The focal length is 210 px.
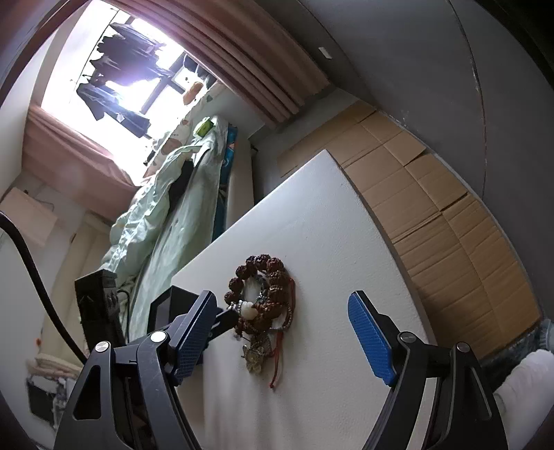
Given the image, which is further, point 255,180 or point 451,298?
point 255,180

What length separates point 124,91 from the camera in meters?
1.516

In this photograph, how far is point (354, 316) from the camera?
4.07 inches

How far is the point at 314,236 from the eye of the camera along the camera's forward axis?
0.720 ft

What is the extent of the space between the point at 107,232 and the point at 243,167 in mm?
2030

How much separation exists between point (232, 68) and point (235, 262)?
4.571 ft

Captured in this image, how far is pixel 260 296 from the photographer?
0.222 meters

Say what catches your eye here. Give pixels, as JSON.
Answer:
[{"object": "window", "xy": [114, 69]}]

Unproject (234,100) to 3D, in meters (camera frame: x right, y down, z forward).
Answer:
(-0.340, -1.034, 1.334)

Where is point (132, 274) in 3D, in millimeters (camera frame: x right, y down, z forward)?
(-668, 162, 790)

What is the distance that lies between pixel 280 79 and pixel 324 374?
1.552m

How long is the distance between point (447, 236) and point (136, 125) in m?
2.473

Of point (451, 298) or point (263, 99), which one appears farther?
point (263, 99)

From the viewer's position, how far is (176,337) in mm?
70

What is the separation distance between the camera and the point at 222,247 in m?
0.346

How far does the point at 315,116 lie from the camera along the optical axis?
1.251 m

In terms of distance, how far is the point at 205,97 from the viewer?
1.279 metres

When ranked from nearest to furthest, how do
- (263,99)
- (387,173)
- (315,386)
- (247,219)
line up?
(315,386)
(247,219)
(387,173)
(263,99)
